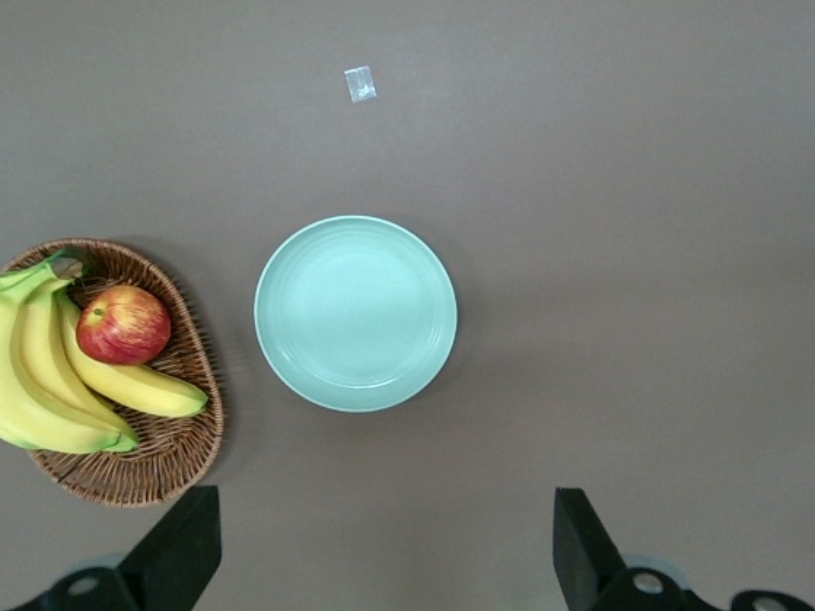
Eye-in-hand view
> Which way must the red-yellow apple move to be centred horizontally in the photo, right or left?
right
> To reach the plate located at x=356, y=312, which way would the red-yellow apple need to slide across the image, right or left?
right
